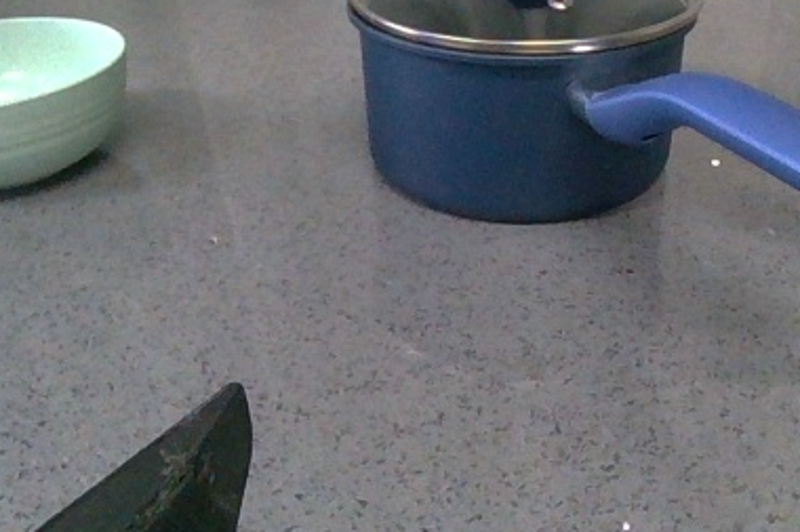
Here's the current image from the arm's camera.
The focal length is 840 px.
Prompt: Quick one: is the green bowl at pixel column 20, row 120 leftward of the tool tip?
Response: yes

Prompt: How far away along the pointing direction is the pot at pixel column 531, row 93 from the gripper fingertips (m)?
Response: approx. 0.258 metres

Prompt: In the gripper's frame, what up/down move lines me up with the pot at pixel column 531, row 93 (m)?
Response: down by 0.062 metres

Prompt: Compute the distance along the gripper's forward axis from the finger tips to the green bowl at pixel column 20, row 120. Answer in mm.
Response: approx. 272 millimetres

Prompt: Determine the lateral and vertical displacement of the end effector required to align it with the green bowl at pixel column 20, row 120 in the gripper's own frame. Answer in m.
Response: left by 0.231 metres, down by 0.080 metres

